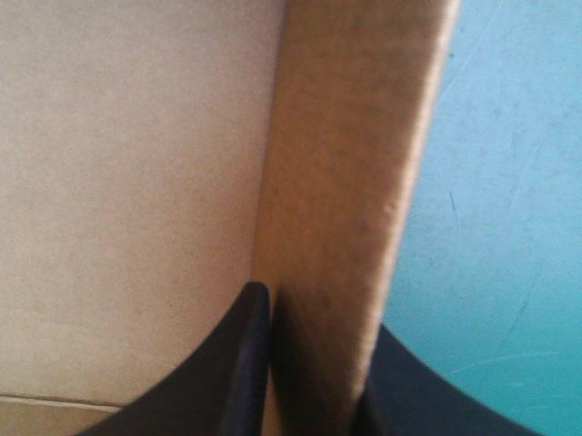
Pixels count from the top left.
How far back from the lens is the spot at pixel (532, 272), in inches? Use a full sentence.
In this image, the depth of the spot at pixel (532, 272) is roughly 7.1 inches.
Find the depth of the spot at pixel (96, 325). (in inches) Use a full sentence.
In this image, the depth of the spot at pixel (96, 325) is roughly 7.0 inches.
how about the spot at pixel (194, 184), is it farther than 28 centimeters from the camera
No.
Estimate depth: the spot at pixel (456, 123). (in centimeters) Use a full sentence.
Measured from the camera, the spot at pixel (456, 123) is 16.7 centimeters away.
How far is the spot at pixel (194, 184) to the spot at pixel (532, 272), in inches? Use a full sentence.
The straight-line distance between the spot at pixel (194, 184) and the spot at pixel (532, 272) is 5.4 inches.
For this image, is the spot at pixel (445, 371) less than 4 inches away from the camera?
No.
